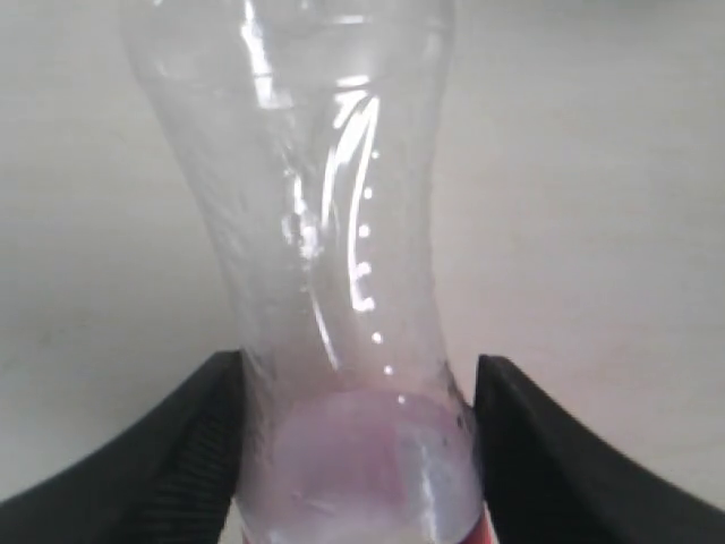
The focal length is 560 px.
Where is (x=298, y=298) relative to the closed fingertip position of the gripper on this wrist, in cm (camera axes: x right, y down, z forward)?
(-1.9, -1.7, 3.8)

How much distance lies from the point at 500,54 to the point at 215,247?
0.330 ft

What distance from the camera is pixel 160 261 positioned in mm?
185

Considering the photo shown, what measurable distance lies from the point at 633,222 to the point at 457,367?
0.065 metres

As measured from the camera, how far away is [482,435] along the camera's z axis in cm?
10.9

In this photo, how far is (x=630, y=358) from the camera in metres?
0.162

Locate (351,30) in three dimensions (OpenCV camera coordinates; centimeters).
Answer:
(-0.2, -5.4, 14.0)

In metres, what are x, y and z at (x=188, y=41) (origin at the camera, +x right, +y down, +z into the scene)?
(-0.046, -0.055, 0.149)

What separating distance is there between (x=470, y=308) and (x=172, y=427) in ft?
0.340

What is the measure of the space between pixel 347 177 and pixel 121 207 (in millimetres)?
81

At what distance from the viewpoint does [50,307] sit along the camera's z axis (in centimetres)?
20.1

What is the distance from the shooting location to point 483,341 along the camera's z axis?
0.170 metres

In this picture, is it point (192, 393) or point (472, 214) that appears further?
point (472, 214)

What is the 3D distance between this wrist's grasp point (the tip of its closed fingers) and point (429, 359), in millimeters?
50

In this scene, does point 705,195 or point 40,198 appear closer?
point 705,195

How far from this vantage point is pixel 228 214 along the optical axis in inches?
6.33

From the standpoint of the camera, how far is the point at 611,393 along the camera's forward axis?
0.547 ft

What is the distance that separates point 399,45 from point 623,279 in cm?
8.8

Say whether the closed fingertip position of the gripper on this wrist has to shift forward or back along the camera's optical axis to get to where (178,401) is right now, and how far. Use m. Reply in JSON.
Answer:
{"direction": "back", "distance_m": 0.027}

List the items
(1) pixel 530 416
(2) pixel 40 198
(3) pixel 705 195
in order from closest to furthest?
(1) pixel 530 416
(3) pixel 705 195
(2) pixel 40 198

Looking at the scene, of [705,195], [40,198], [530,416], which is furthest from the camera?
[40,198]

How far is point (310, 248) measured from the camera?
0.154 metres

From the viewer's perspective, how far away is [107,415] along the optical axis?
8.35 inches

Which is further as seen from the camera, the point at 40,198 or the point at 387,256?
the point at 40,198

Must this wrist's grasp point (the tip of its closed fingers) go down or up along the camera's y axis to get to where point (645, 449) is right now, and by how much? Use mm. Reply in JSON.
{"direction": "down", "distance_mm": 29}

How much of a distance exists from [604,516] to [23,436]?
233mm

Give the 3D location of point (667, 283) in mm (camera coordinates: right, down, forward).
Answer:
(84, 10, 153)
